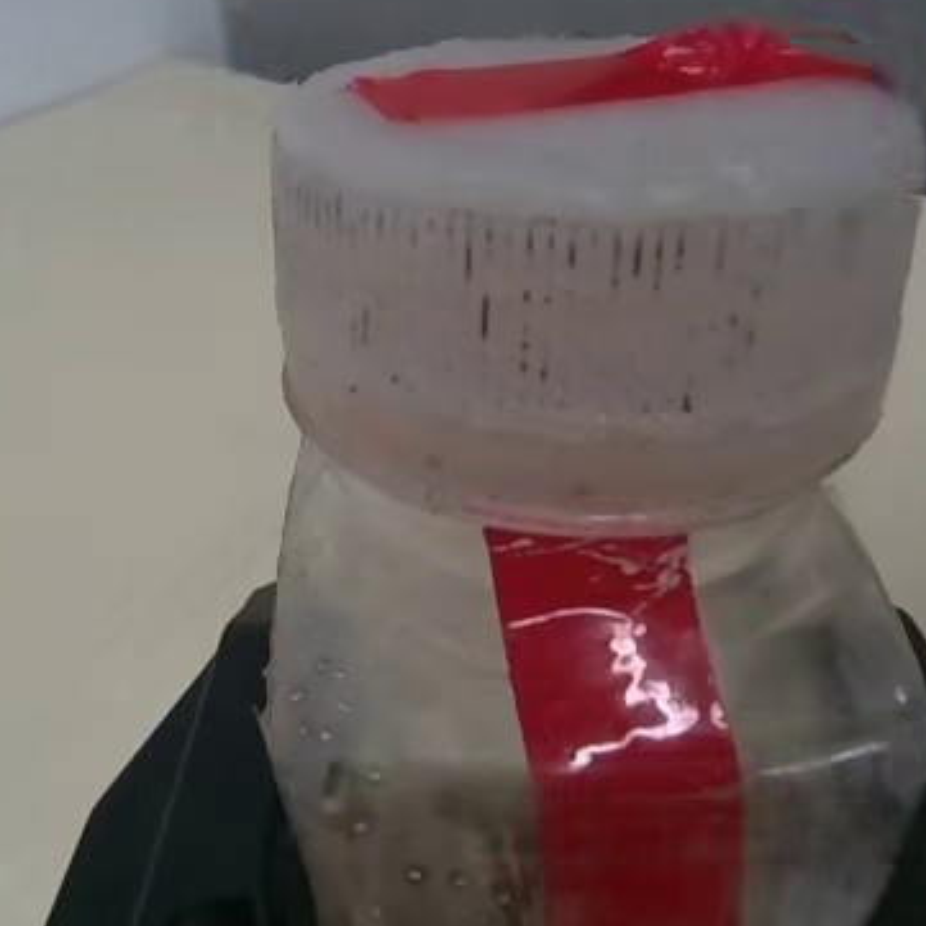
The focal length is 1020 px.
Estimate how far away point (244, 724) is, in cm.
7.0
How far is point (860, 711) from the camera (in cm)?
6.1
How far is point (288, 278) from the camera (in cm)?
6.2
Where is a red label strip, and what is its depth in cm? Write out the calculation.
Location: (629, 745)
Edges: (538, 826), (740, 801)
Size in pixels = √((740 − 538)² + (826 − 801)²) = 204 px
Physical size ≈ 1.2 cm
Depth = focal length × physical size / size in pixels = 1020 × 1.2 / 204 = 6.0 cm
